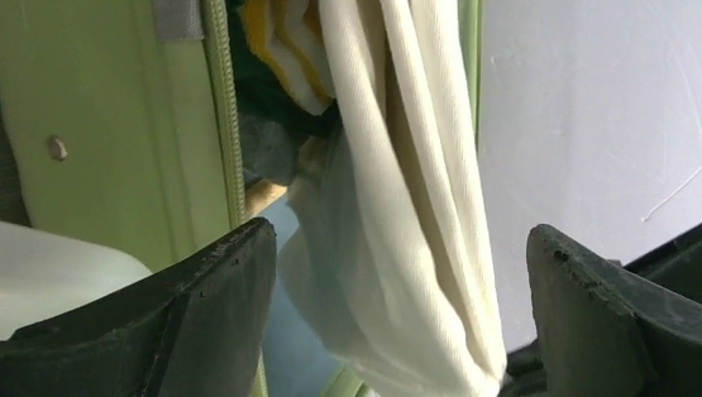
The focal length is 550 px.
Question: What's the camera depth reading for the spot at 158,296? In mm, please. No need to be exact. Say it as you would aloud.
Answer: Ninety-six millimetres

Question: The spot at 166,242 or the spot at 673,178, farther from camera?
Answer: The spot at 673,178

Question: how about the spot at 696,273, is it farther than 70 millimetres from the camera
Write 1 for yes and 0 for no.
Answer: 1

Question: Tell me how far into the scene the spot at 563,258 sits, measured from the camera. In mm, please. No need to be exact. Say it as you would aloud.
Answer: One hundred twelve millimetres

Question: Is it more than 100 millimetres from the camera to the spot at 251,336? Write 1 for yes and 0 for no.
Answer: 1

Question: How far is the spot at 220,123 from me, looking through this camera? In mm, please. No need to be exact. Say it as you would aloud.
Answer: One hundred sixty-seven millimetres

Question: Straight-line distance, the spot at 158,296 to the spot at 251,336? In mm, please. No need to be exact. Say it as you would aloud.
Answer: Thirty-nine millimetres

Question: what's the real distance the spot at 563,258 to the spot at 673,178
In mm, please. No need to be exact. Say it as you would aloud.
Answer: Five hundred twenty-three millimetres

